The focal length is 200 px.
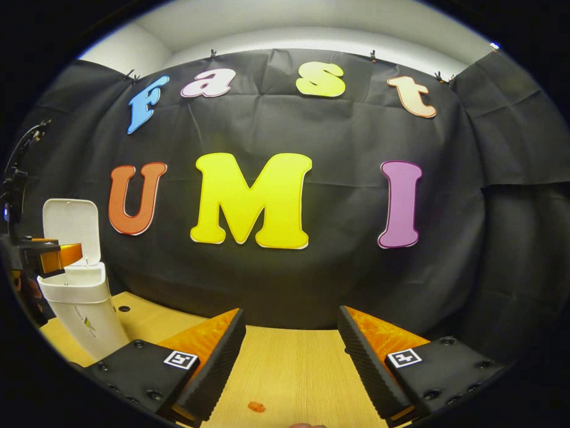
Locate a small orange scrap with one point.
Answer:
(255, 406)

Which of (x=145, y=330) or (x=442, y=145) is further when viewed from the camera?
(x=442, y=145)

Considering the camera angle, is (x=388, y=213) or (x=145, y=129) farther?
(x=145, y=129)

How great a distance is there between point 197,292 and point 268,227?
0.35 metres

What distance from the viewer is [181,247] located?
563mm

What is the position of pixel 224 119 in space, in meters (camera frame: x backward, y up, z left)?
(-0.599, 0.376, 0.211)

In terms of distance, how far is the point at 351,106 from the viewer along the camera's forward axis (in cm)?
61.0

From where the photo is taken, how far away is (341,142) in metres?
0.57

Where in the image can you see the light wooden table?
(292, 377)

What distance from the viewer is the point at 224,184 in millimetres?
570

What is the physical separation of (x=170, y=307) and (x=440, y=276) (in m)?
1.00

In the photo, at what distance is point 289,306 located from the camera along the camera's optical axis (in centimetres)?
55.7

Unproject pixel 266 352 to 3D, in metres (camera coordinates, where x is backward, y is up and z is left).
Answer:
(-0.441, -0.453, 0.059)

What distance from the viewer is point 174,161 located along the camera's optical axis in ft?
1.94

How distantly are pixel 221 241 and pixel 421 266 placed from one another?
0.64 meters

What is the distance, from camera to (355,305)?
54.7 centimetres

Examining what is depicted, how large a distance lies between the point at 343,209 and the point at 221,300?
50.0 cm

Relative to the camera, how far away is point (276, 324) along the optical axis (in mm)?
572
